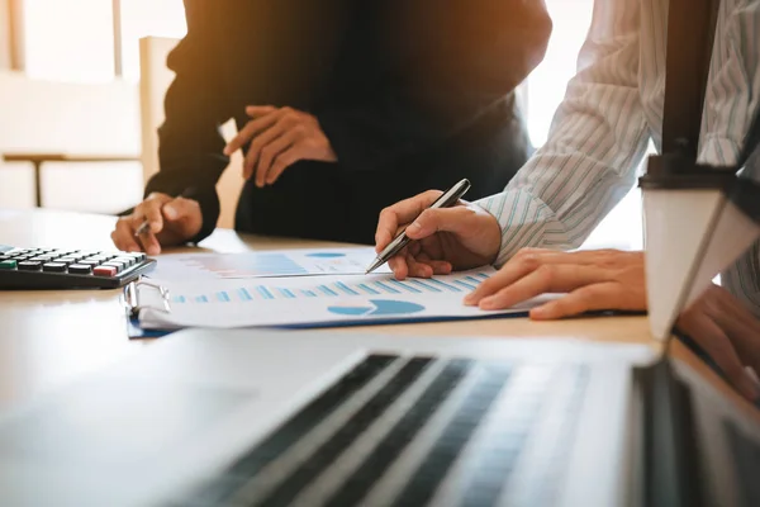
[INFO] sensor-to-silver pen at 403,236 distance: 79.9 centimeters
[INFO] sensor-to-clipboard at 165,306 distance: 66.3 centimeters
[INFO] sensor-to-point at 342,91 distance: 113.2 centimeters
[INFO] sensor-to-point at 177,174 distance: 116.9 centimeters
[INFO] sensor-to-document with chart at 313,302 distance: 68.7 centimeters
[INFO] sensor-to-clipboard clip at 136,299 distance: 66.5 centimeters
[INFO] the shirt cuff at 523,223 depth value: 86.9 centimeters
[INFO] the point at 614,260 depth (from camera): 68.4 centimeters
